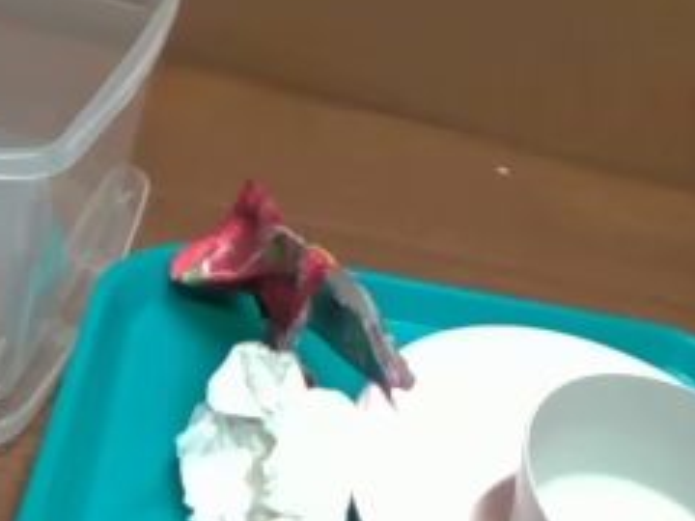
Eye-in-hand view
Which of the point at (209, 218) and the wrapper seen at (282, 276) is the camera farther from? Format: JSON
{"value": "point at (209, 218)"}
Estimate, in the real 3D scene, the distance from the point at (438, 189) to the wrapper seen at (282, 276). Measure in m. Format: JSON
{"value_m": 0.241}
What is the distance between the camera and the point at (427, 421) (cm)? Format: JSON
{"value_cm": 35.1}
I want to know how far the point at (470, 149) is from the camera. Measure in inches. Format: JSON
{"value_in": 24.0}
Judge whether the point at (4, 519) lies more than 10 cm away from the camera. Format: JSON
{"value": true}
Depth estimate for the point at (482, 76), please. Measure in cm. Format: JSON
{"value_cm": 60.5}
